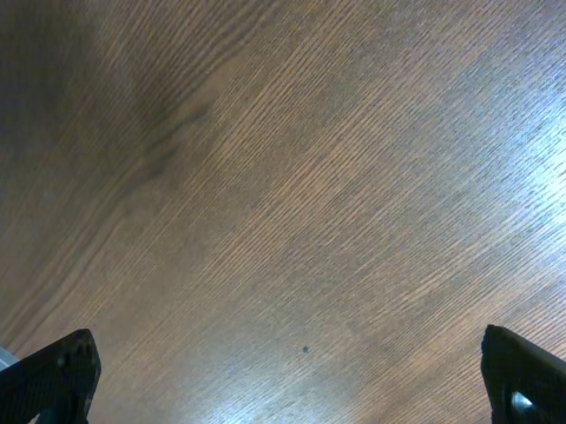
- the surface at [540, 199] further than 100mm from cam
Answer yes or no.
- Yes
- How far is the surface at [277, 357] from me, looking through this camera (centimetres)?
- Roughly 29.8cm
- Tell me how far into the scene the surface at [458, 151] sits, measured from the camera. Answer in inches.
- Roughly 8.9in
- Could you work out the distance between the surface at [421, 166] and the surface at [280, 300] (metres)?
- Roughly 0.136m
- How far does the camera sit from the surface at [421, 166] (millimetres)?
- Roughly 233mm
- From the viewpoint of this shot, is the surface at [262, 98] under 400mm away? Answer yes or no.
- Yes
